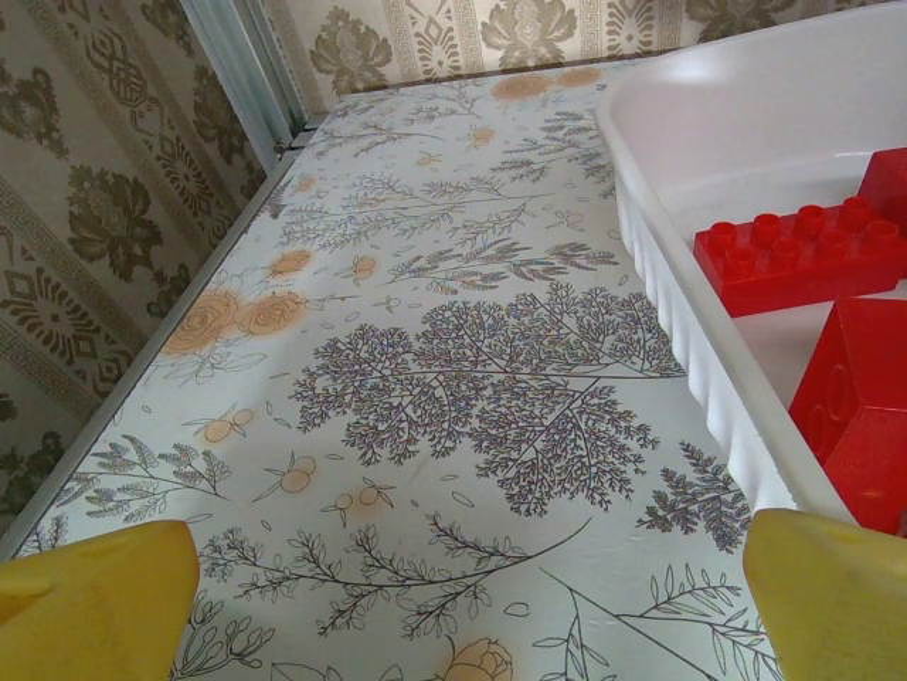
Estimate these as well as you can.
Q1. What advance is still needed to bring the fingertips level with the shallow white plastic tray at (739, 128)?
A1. 19.1 centimetres.

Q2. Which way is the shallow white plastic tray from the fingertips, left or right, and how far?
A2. Right: 12.2 centimetres.

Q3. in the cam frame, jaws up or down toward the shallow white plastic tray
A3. Up.

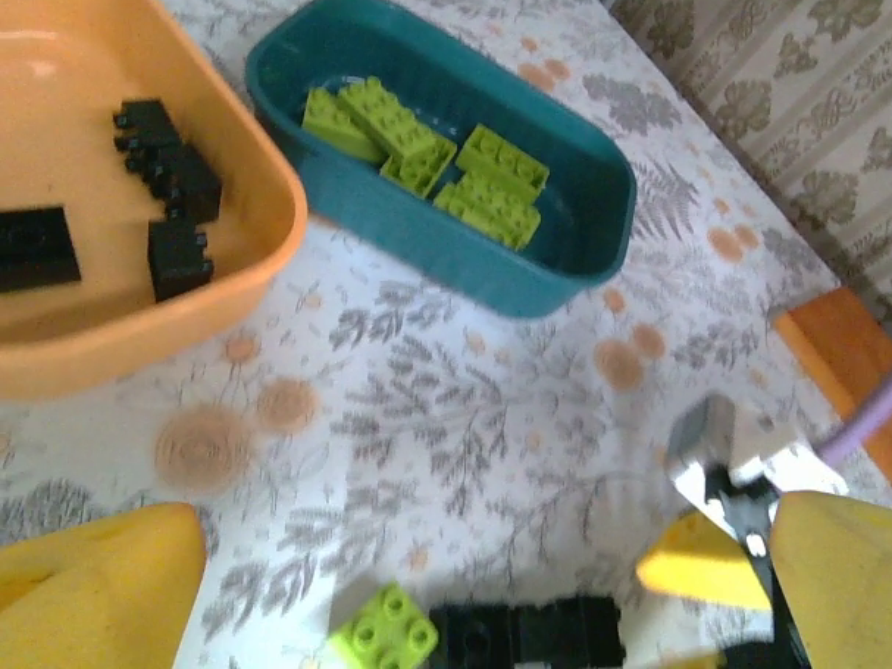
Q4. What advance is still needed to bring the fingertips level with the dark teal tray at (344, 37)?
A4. 36.6 centimetres.

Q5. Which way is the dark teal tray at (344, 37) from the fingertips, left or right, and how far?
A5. Left: 9.3 centimetres.

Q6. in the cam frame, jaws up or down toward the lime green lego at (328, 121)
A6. Up.

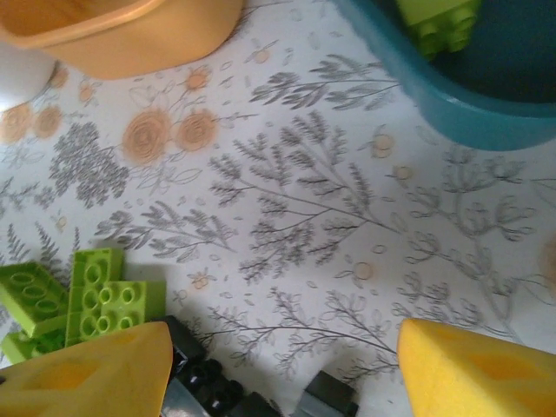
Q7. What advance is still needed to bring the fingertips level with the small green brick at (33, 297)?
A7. 10.4 centimetres.

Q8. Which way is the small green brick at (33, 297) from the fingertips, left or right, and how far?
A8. Left: 16.1 centimetres.

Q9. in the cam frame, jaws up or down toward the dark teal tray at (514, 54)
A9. Up.

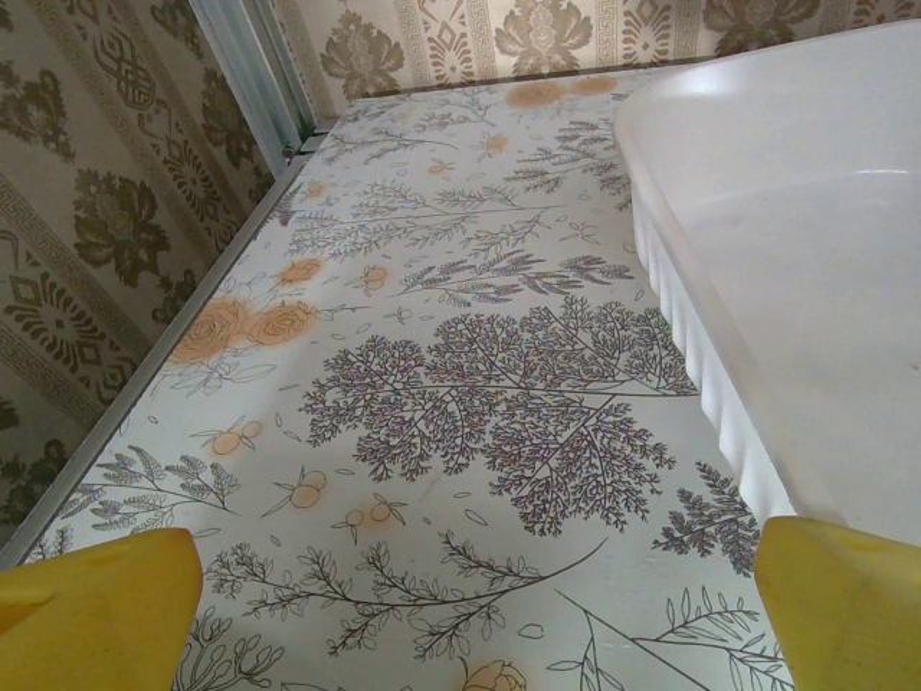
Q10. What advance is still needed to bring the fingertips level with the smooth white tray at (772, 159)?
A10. 19.1 centimetres.

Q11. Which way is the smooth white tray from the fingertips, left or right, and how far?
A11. Right: 13.4 centimetres.

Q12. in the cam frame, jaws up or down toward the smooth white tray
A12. Up.

